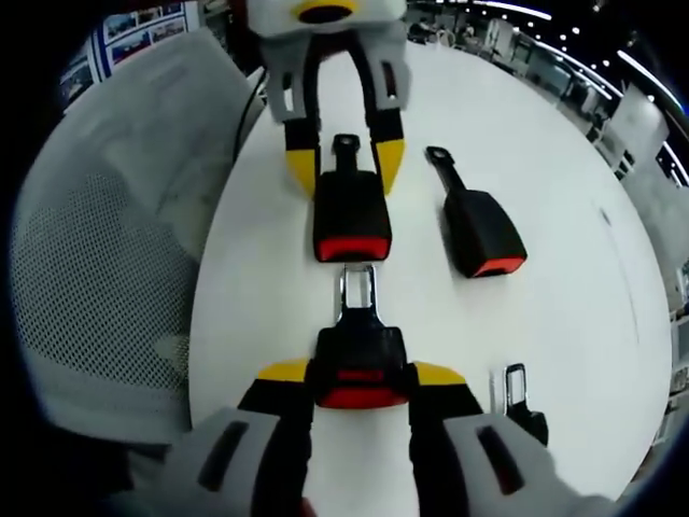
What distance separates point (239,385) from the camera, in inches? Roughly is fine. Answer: 5 in.
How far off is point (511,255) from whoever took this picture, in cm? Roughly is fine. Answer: 13 cm.
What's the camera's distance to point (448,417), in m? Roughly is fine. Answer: 0.06 m.
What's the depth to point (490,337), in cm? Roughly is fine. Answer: 13 cm.
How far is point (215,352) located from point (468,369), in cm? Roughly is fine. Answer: 17 cm.
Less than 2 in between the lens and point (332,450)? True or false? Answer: False.
